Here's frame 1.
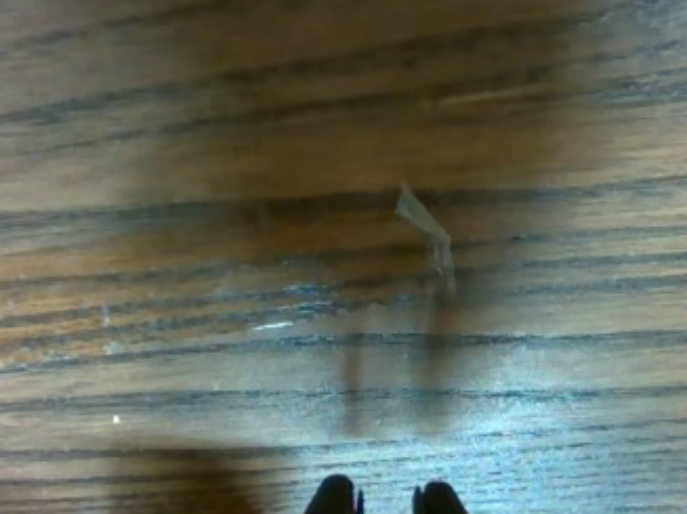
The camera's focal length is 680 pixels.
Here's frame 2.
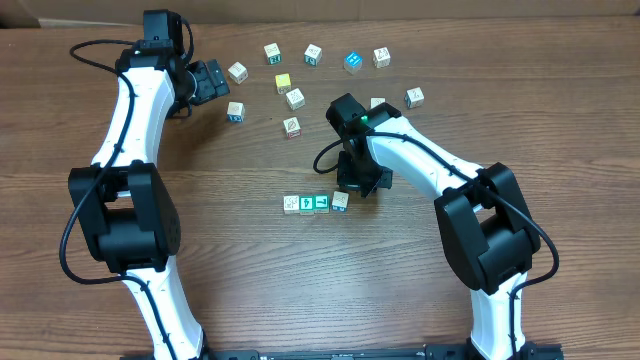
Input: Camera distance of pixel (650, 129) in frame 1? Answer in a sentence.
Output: The picture puts pixel (650, 129) in frame 1 at a depth of 82 millimetres.
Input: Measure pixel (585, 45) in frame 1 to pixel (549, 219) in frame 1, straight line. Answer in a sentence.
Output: Going straight from pixel (585, 45) in frame 1 to pixel (549, 219) in frame 1 covers 22 millimetres.
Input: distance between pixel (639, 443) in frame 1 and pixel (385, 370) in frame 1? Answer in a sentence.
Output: Going straight from pixel (639, 443) in frame 1 to pixel (385, 370) in frame 1 covers 42 millimetres.
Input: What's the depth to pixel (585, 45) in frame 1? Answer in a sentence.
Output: Relative to the camera, pixel (585, 45) in frame 1 sits at a depth of 79 millimetres.
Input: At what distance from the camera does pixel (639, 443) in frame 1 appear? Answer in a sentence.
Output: Judging by eye, pixel (639, 443) in frame 1 is 102 millimetres from the camera.
